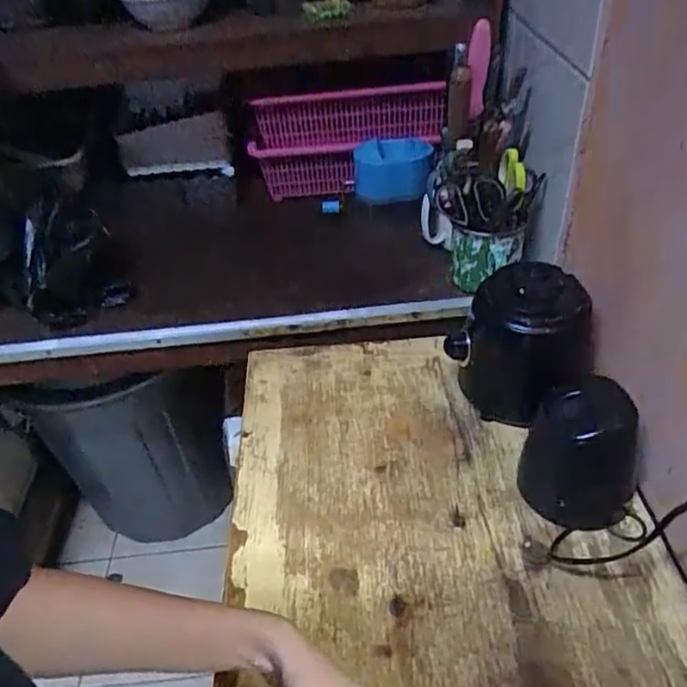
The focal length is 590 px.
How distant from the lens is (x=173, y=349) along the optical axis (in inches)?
33.80

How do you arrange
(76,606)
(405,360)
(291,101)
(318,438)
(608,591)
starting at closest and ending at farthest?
1. (76,606)
2. (608,591)
3. (318,438)
4. (405,360)
5. (291,101)

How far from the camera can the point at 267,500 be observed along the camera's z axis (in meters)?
0.662

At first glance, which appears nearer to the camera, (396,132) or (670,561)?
(670,561)

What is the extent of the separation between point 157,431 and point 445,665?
0.914 m

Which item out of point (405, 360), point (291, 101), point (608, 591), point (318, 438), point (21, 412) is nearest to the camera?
point (608, 591)

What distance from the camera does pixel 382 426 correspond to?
2.412 ft

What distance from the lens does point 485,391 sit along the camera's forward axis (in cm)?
73.0

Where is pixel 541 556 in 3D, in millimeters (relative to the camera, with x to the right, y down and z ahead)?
(197, 212, 587)

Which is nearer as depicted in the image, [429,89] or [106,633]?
[106,633]

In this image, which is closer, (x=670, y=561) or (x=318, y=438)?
(x=670, y=561)

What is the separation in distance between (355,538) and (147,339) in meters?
0.419

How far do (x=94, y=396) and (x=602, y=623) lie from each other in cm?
90.8

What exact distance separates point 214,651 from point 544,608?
31.3 cm

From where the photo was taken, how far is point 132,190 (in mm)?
1104

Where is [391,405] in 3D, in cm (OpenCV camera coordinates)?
(6.1, 7.8, 75.4)

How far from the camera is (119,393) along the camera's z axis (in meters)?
1.078

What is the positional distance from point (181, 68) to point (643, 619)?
0.977 m

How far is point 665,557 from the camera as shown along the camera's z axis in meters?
0.579

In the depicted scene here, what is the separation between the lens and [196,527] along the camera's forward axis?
151.5 centimetres

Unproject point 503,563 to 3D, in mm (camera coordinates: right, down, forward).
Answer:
(159, 219, 588)

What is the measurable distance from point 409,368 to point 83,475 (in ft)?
2.982

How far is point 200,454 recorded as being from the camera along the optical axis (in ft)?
4.650
